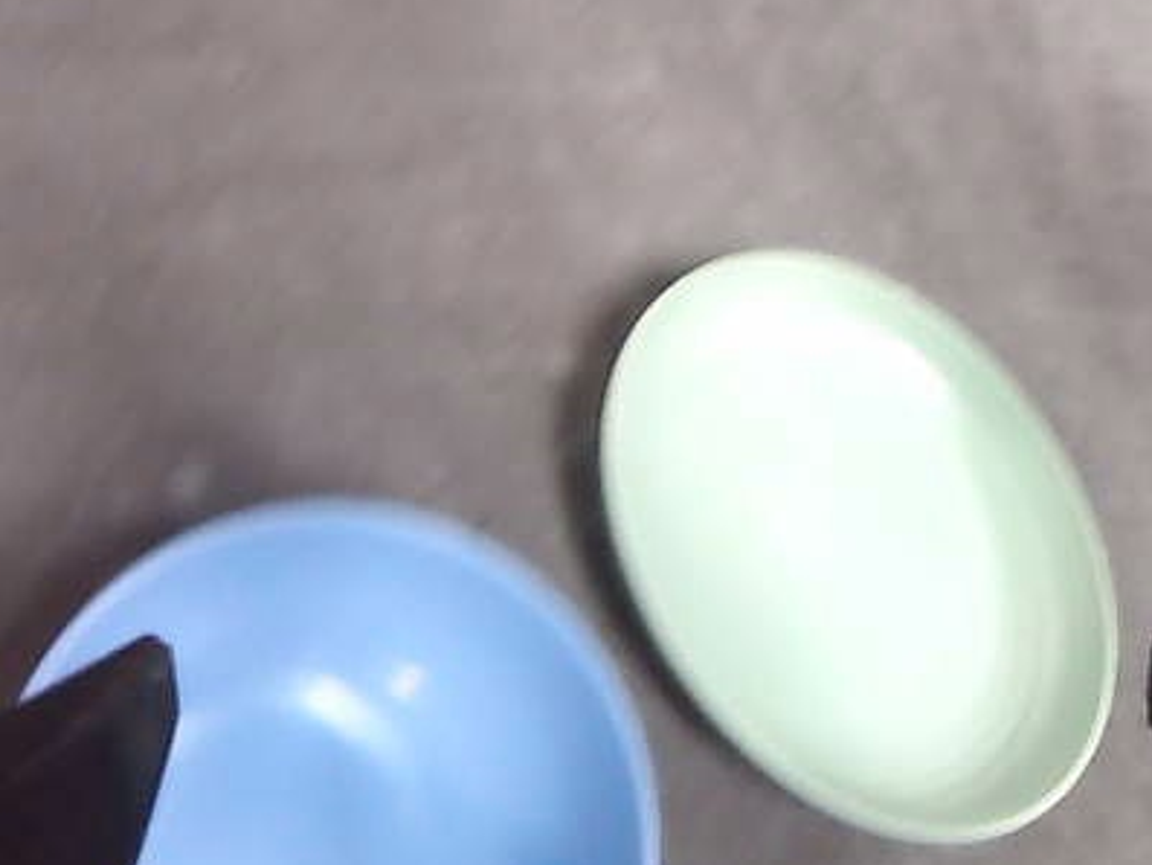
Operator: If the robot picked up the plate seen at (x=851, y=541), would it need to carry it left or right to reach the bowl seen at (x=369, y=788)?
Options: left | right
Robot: left
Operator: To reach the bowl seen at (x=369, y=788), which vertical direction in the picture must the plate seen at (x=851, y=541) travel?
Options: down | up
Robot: down
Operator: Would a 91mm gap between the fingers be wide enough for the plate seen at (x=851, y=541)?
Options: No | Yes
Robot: No
